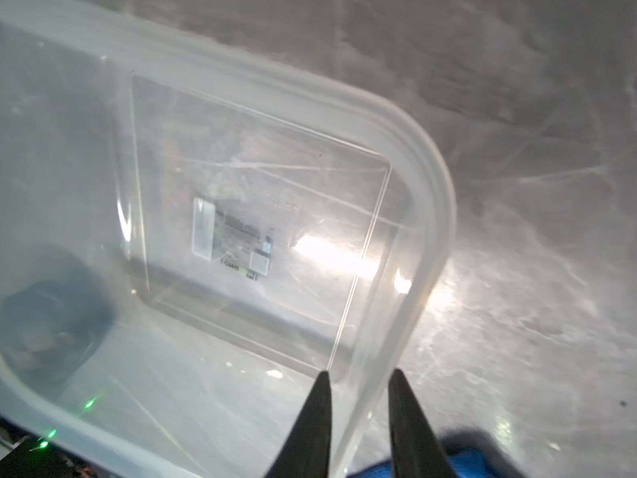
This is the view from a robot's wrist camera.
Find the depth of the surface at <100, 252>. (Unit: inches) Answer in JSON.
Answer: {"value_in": 7.9}
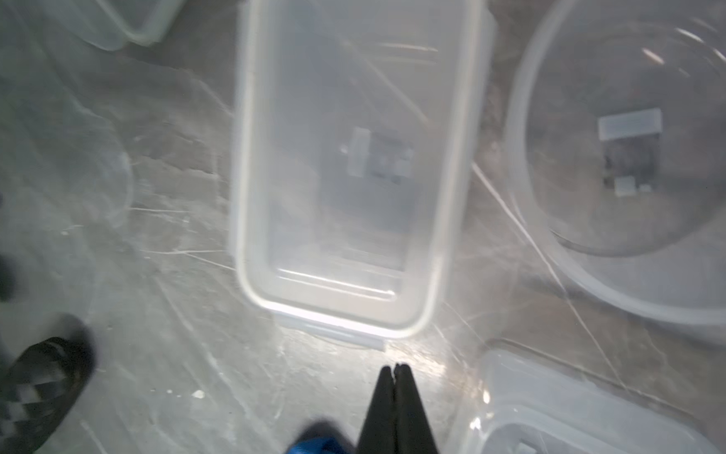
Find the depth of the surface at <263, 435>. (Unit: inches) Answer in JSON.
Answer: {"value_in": 11.2}
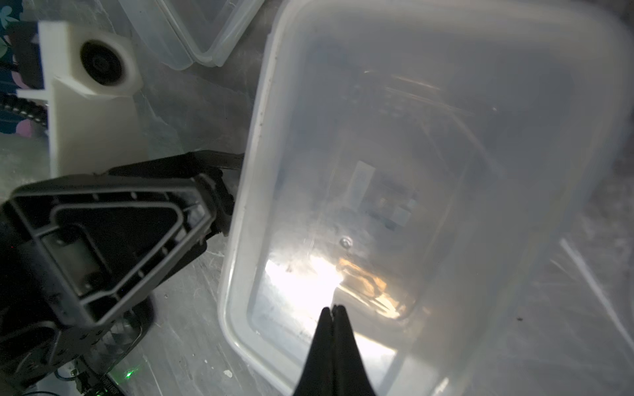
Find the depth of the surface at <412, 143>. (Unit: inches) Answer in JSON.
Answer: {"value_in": 5.8}
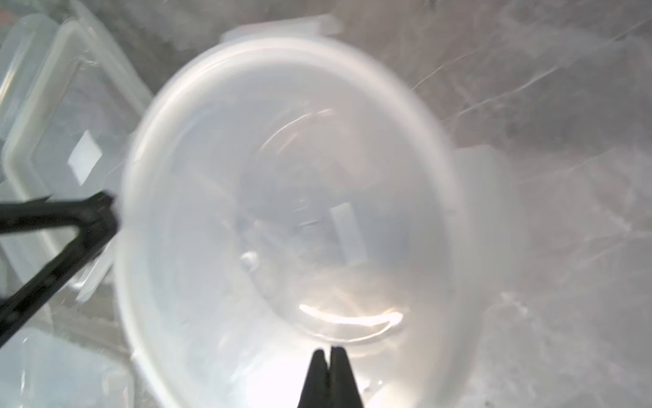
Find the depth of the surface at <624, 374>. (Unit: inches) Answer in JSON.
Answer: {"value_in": 6.0}
